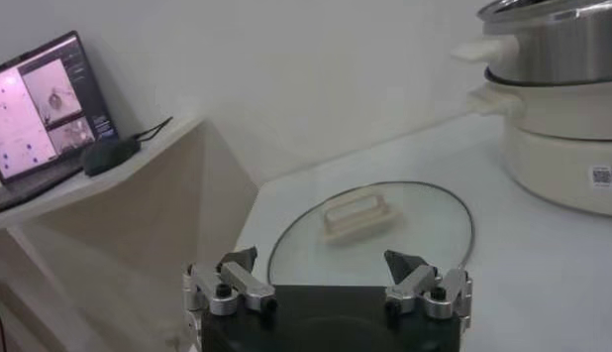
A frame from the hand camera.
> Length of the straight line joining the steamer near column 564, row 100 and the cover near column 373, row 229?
257 mm
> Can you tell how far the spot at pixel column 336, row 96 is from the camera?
695 mm
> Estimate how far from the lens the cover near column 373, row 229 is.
452 mm
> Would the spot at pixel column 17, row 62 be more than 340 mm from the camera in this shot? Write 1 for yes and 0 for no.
1
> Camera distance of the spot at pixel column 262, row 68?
684 mm
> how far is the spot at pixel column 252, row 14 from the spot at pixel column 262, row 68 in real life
105 mm
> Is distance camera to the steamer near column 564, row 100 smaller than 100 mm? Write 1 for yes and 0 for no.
0
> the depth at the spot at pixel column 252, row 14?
643 mm
